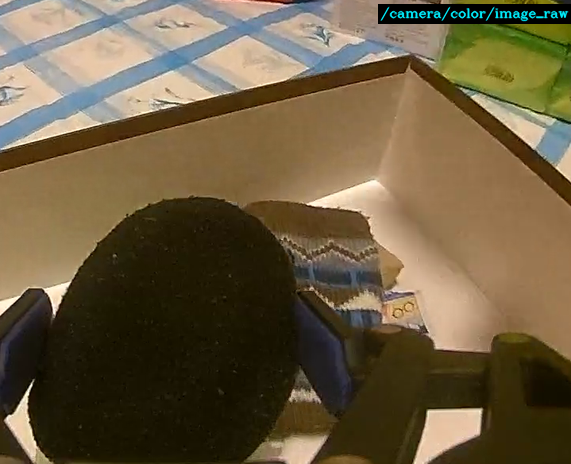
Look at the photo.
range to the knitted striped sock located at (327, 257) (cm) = 36
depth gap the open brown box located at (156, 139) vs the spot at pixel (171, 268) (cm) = 18
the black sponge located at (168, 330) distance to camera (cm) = 13
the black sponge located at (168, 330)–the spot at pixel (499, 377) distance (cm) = 8
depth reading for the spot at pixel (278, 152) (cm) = 39
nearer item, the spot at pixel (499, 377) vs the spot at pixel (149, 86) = spot at pixel (499, 377)
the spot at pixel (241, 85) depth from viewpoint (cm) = 55
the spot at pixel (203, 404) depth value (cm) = 13
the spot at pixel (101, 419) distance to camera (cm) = 12
